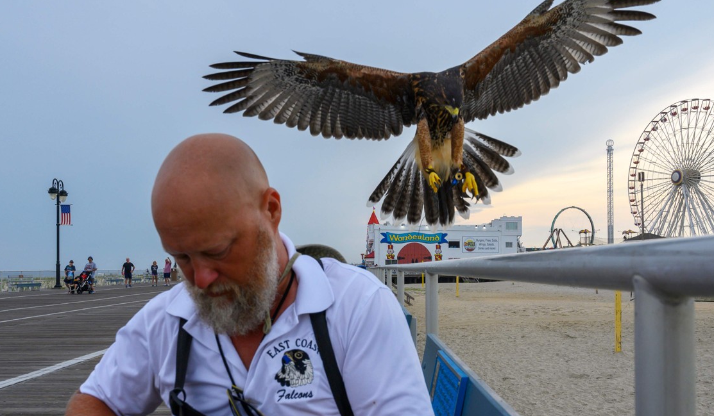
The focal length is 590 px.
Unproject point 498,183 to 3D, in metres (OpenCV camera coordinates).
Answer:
(1.78, -0.32, 7.40)

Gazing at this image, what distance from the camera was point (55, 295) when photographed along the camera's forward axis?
21.9 metres

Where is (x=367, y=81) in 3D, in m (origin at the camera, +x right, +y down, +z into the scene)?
(0.13, -1.49, 6.93)

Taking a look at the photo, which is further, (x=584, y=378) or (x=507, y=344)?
(x=507, y=344)

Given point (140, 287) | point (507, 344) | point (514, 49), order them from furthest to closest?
point (140, 287)
point (507, 344)
point (514, 49)

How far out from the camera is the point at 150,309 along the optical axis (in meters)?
1.87

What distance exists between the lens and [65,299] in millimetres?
19330

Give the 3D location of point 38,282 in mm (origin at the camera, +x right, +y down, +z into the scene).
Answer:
(-16553, 3862, 31263)

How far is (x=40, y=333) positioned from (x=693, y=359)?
10192 mm

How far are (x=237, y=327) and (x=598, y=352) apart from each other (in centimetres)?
1063

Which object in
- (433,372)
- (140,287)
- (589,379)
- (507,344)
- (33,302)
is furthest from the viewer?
(140,287)

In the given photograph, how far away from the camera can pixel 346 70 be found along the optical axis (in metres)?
6.92

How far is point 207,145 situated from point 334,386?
717 millimetres

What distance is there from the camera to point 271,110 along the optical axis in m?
7.58

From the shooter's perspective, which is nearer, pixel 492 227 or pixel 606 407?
pixel 606 407

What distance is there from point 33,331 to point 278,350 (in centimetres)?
958

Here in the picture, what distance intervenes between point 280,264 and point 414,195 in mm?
5687

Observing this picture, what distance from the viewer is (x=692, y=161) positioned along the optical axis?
31.7 metres

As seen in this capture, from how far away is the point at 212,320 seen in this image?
162 centimetres

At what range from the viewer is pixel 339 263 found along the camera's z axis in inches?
71.1

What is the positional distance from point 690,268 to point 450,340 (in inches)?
468

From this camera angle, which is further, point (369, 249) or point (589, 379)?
point (369, 249)

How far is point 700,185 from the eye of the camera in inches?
1255
